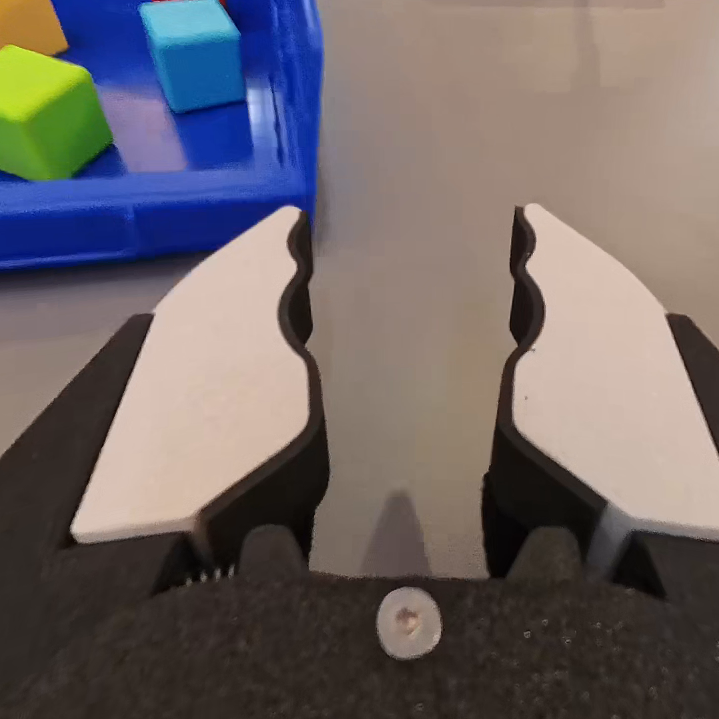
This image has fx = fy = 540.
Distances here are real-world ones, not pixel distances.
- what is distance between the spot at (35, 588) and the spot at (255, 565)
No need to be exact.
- 2 cm
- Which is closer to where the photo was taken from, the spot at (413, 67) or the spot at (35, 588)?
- the spot at (35, 588)
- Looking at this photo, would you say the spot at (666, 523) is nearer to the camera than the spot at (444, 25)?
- yes
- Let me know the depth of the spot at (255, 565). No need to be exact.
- 6 cm
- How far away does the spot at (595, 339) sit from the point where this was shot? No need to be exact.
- 8 cm
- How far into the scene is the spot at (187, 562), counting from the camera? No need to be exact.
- 7 cm
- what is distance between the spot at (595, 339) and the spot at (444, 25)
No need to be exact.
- 37 cm
